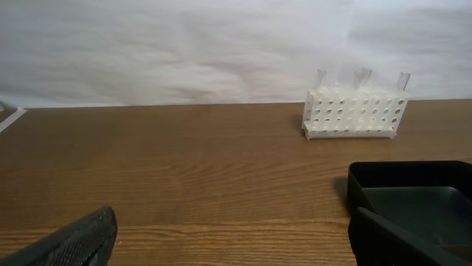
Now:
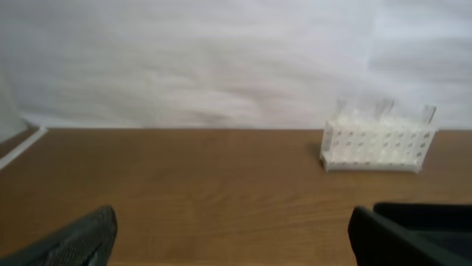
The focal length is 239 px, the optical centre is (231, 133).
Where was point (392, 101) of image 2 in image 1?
[370, 71]
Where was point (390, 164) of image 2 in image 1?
[367, 131]
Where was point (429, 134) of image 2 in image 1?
[403, 100]
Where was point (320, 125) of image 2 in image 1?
[301, 98]
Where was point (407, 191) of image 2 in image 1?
[382, 154]
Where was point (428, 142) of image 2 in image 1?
[402, 108]
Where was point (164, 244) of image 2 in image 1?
[151, 209]
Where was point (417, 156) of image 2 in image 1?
[392, 122]
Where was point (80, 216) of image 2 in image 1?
[65, 188]
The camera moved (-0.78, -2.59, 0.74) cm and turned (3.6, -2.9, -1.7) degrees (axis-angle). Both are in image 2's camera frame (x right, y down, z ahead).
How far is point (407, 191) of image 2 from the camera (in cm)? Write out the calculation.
Same point in image 1: (382, 154)
Lens distortion: small
With the camera's turn undone = (382, 154) rotated by (-3.6, 2.9, 1.7) degrees = (400, 175)
Parallax in y = 175 - 191 = -16 px
Pixels from centre = 175 - 133 = 42 px
Depth = (focal length * move down - pixels from centre * move ahead) / parallax = (239 * (-2.59) - 42 * 0.74) / (-16) = (-619.01 - 31.08) / (-16) = -650.09 / (-16) = 40.6 cm
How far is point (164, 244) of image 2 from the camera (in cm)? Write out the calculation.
Same point in image 1: (151, 209)
Lens distortion: small
With the camera's turn undone = (151, 209) rotated by (-3.6, 2.9, 1.7) degrees = (160, 222)
Parallax in y = 222 - 244 = -22 px
Pixels from centre = 222 - 133 = 89 px
Depth = (focal length * move down - pixels from centre * move ahead) / parallax = (239 * (-2.59) - 89 * 0.74) / (-22) = (-619.01 - 65.86) / (-22) = -684.87 / (-22) = 31.1 cm
